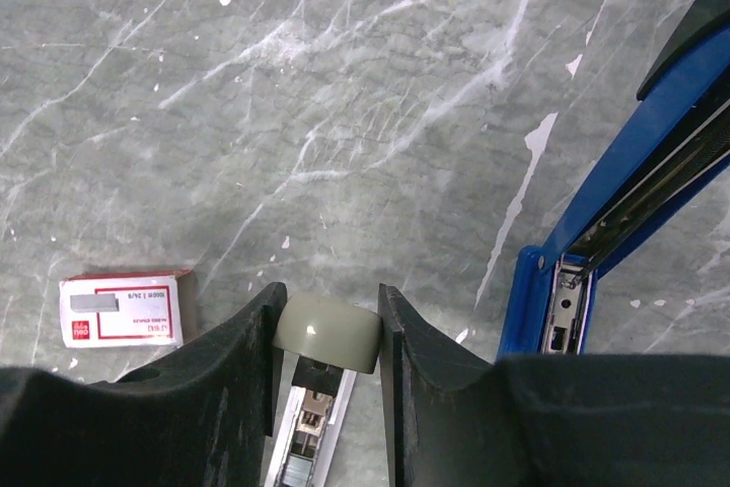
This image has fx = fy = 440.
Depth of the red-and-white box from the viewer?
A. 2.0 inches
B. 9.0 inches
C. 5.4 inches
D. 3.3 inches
B
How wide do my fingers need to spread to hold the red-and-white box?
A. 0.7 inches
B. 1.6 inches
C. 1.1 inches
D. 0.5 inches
B
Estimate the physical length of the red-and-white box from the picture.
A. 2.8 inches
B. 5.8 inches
A
